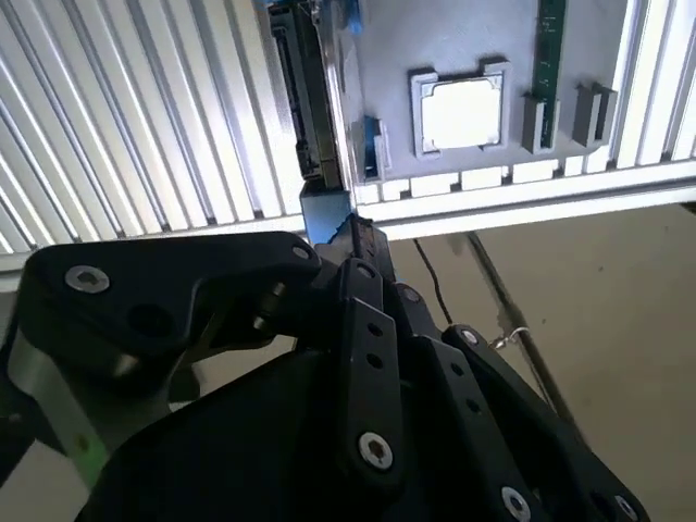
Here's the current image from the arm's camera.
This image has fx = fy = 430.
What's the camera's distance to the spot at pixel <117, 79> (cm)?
30.1 centimetres
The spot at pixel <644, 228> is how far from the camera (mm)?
1182 millimetres
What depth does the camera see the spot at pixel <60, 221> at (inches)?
14.3 inches
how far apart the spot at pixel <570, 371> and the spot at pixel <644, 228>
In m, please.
0.586 metres
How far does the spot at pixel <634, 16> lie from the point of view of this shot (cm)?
26.9 centimetres
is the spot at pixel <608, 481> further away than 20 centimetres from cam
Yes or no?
No
